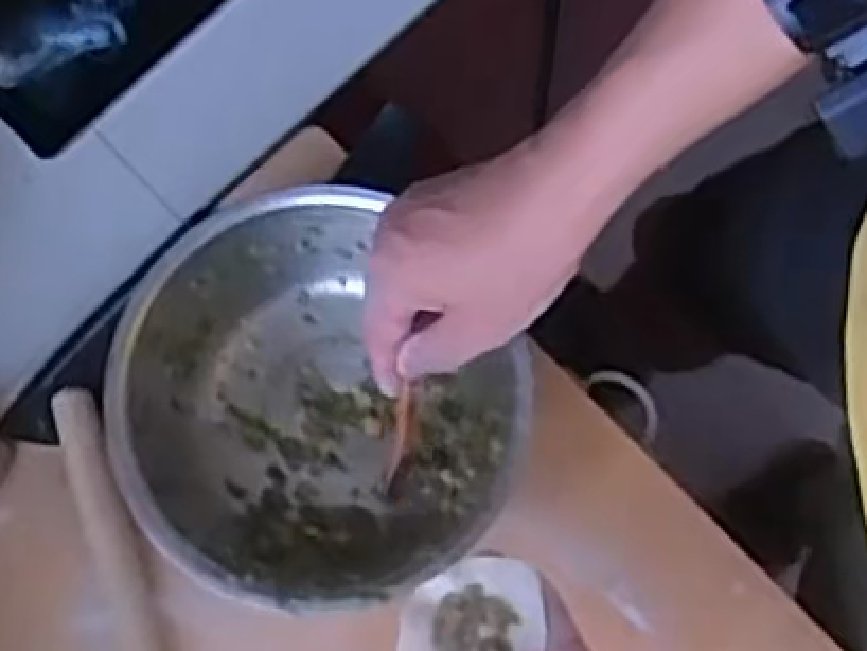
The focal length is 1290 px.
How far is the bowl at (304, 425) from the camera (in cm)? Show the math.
Edge pixels: (104, 397), (532, 397)
Physical size: about 23.2 cm
Apparent size = 532 - 104 = 428 px
Depth = focal length * physical size / apparent size = 1290 * 23.2 / 428 = 69.9 cm
